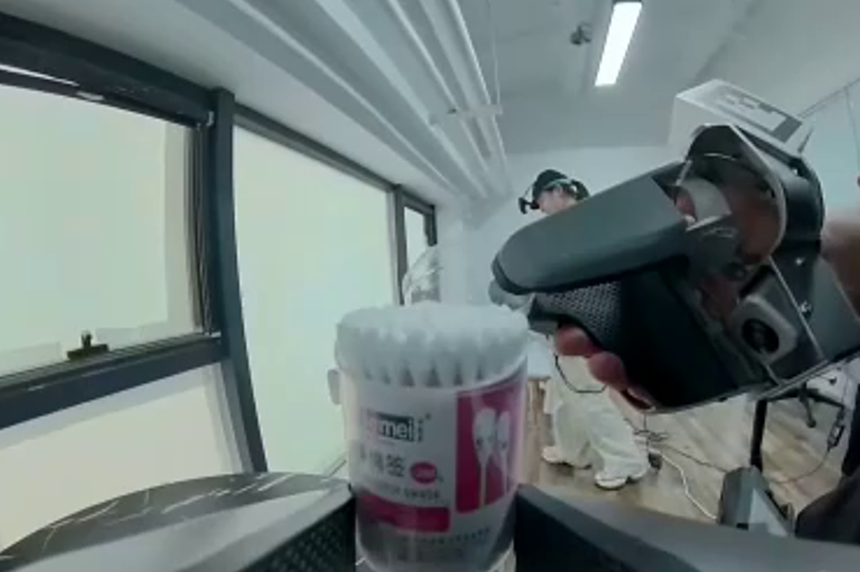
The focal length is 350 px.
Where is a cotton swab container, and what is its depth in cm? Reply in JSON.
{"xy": [435, 442], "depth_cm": 8.4}
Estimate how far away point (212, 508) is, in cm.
50.0
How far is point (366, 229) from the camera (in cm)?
230.1
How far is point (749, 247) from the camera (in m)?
0.127
